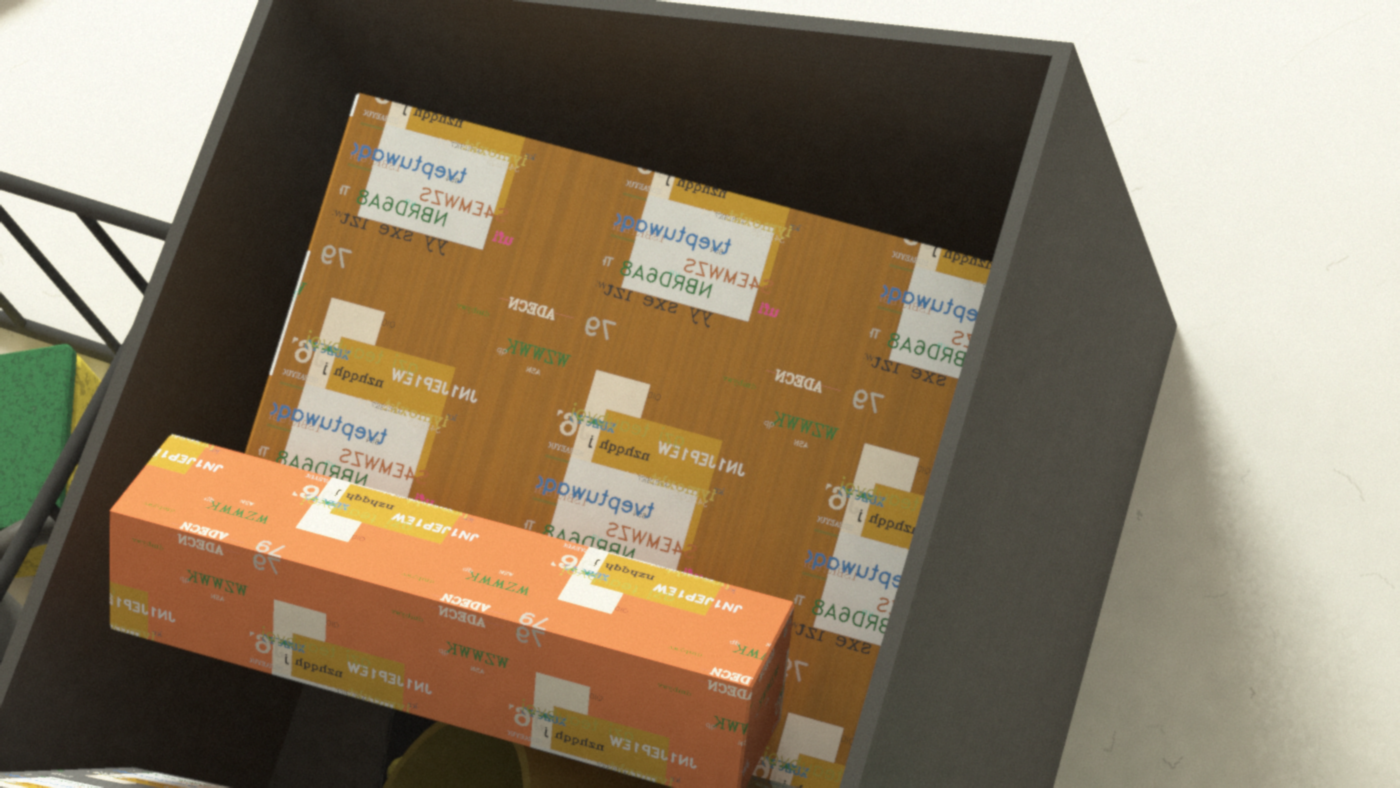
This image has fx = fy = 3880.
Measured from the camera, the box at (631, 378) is 1.1 m away.
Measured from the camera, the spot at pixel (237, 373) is 1.2 m away.
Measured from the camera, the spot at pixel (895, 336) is 1.1 m away.
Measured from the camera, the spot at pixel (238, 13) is 1.4 m away.
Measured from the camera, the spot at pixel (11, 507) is 1.3 m away.
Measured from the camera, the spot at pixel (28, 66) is 1.4 m away.
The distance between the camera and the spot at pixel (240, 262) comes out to 1.2 m.
